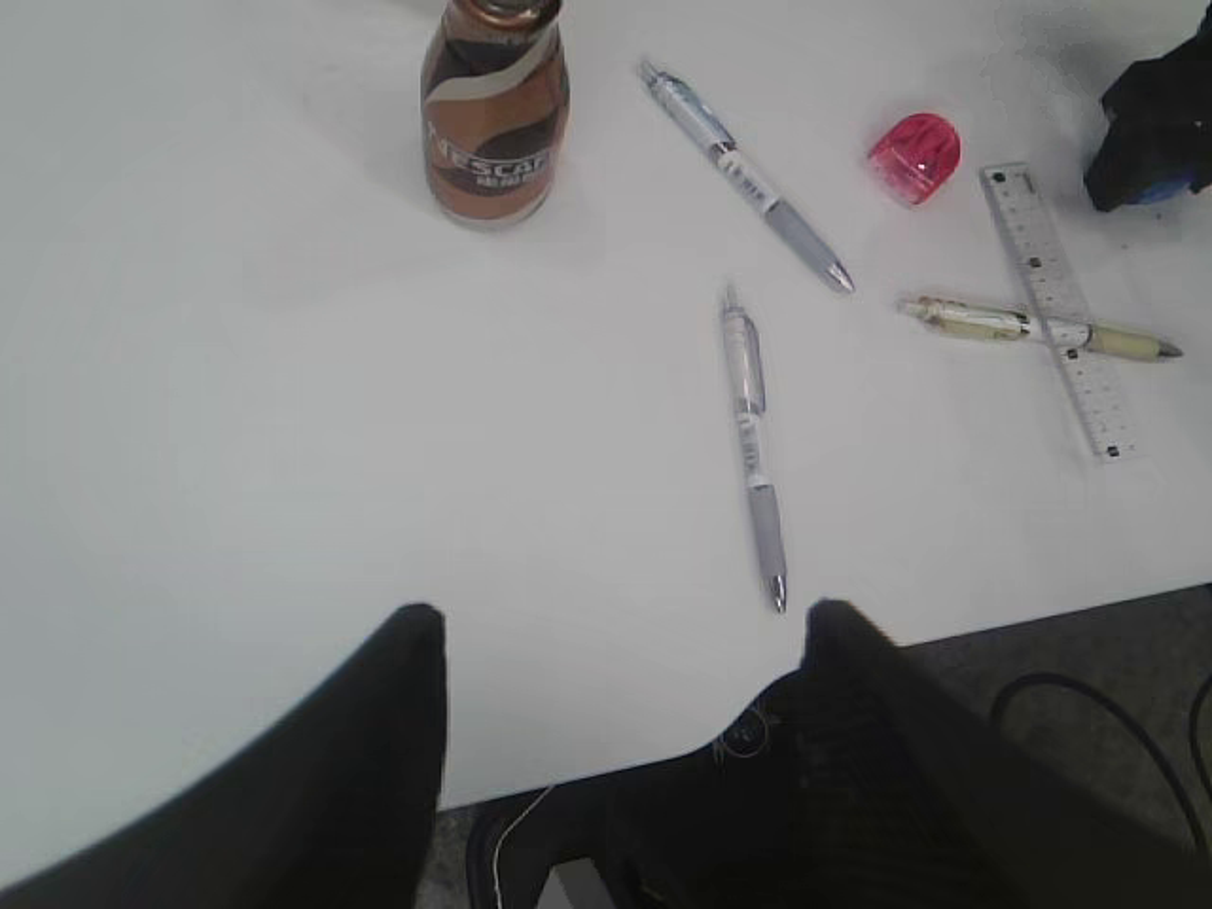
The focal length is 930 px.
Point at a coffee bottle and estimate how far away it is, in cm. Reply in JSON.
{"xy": [495, 76], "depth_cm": 31.9}
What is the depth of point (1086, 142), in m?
0.493
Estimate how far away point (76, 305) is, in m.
0.385
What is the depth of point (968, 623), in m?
0.424
